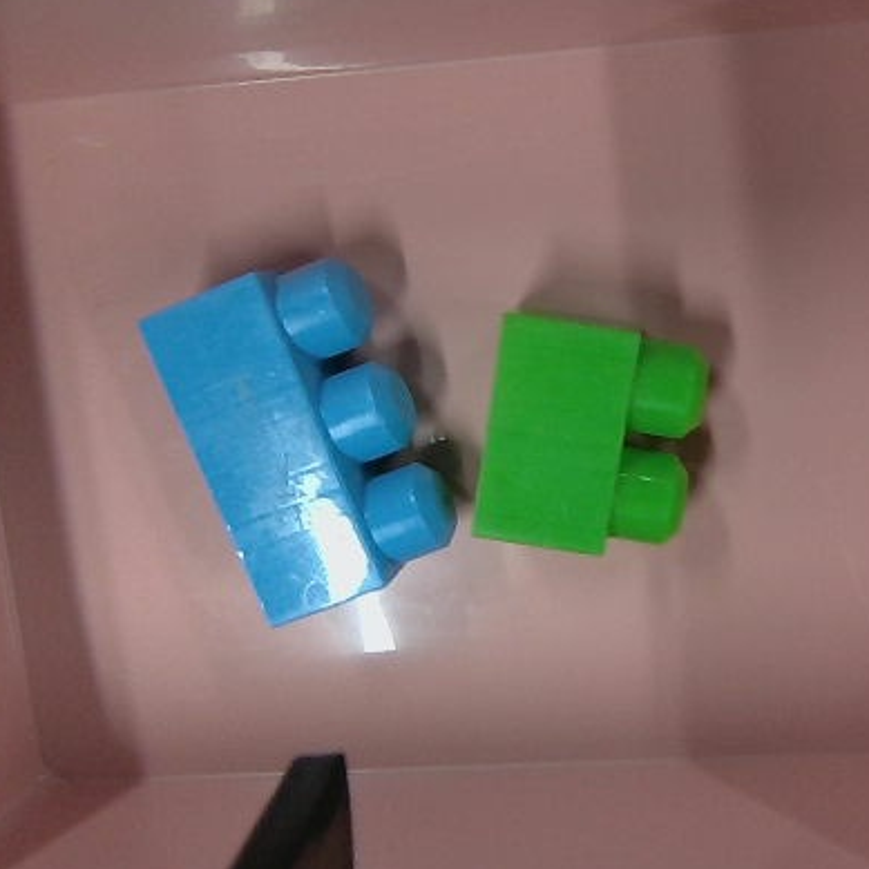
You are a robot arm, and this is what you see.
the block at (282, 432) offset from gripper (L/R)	Left by 98 mm.
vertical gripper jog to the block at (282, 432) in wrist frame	Up by 33 mm.
